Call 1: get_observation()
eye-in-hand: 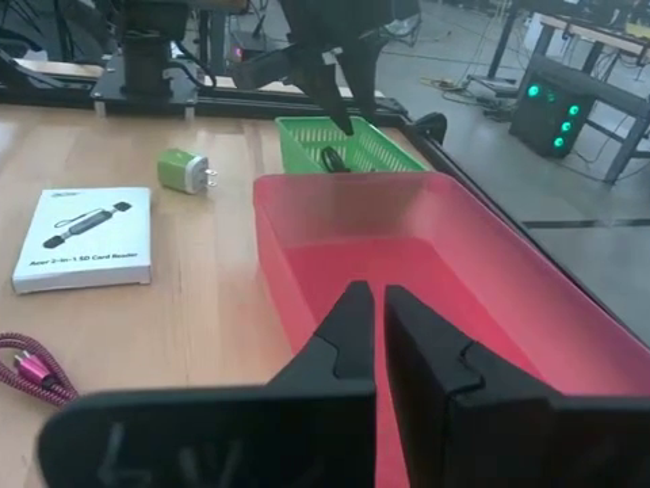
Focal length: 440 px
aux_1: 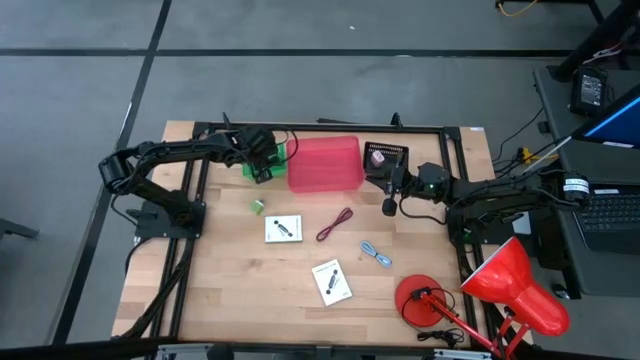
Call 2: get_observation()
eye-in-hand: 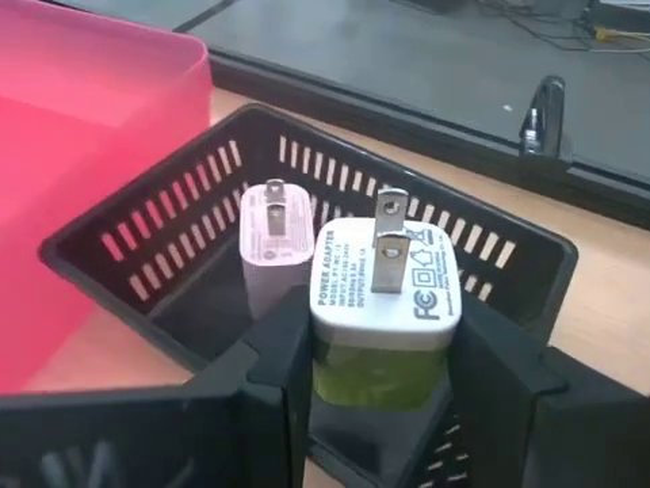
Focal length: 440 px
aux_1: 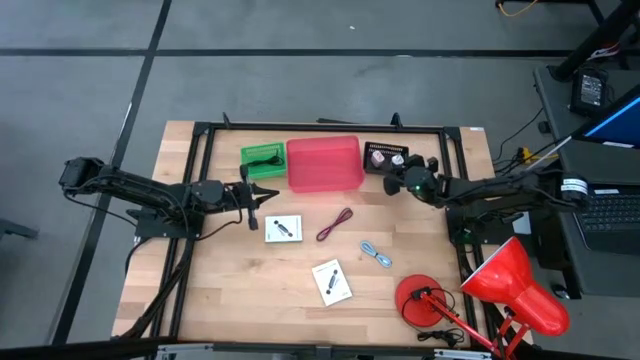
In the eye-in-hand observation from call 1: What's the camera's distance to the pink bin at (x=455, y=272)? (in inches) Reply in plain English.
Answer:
The camera depth at the pink bin at (x=455, y=272) is 15.5 inches.
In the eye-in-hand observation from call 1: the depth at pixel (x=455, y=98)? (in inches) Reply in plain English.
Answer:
As far as I can tell, pixel (x=455, y=98) is 153.8 inches from the camera.
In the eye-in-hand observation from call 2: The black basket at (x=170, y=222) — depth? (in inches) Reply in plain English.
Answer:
The camera sees the black basket at (x=170, y=222) at a depth of 7.3 inches.
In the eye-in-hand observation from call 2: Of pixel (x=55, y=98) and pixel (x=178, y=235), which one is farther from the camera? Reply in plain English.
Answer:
Out of pixel (x=178, y=235) and pixel (x=55, y=98), the one further from the camera is pixel (x=55, y=98).
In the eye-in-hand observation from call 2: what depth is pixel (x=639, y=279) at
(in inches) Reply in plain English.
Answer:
The range from the camera to pixel (x=639, y=279) is 8.4 inches.
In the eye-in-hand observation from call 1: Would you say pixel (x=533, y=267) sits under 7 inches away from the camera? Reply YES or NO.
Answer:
NO
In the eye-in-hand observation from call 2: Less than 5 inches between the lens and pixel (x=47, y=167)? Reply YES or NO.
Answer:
NO
